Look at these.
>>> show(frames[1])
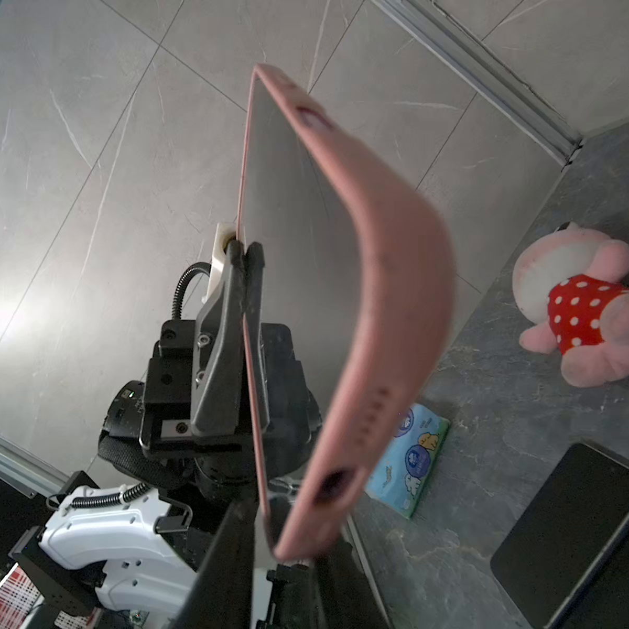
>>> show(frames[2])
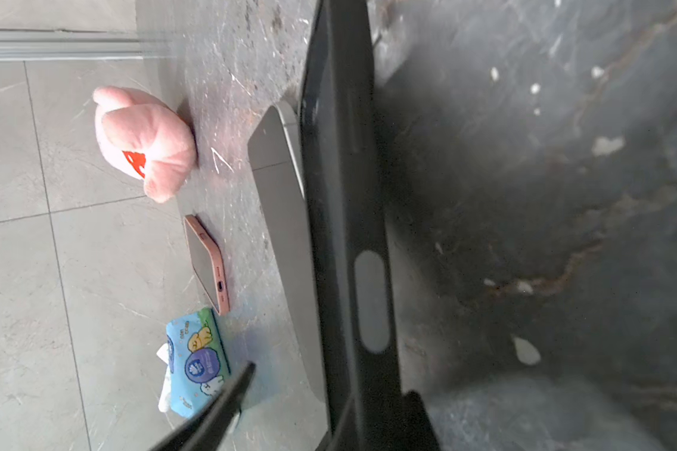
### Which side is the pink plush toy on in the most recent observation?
Left.

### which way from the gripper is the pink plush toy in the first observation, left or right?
Right.

